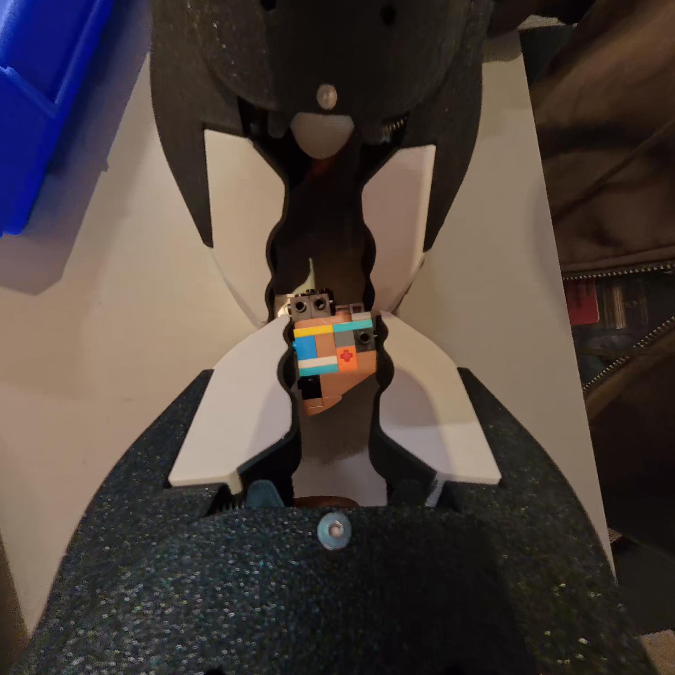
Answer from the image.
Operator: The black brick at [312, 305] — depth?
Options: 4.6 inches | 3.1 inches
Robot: 4.6 inches
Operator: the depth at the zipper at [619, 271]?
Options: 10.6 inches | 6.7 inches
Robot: 6.7 inches
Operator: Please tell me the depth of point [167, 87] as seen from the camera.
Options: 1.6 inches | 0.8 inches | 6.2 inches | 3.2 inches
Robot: 3.2 inches
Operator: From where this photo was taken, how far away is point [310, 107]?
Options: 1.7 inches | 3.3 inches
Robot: 3.3 inches
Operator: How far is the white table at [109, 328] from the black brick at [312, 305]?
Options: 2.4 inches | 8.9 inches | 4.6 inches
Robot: 4.6 inches
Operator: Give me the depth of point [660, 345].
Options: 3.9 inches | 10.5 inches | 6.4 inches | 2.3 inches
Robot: 6.4 inches
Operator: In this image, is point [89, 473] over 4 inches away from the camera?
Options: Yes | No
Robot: Yes
